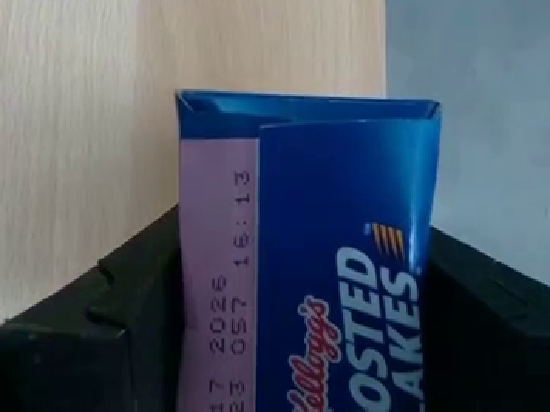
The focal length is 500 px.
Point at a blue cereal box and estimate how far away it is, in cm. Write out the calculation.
Location: (329, 244)
Edges: (181, 250), (427, 250)
Apparent size = 427 - 181 = 246 px
Real size ~ 3.5 cm
Depth = focal length * real size / apparent size = 500 * 3.5 / 246 = 7.1 cm
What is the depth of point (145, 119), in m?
0.191
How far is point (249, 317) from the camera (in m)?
0.073
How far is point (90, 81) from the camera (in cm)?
18.8
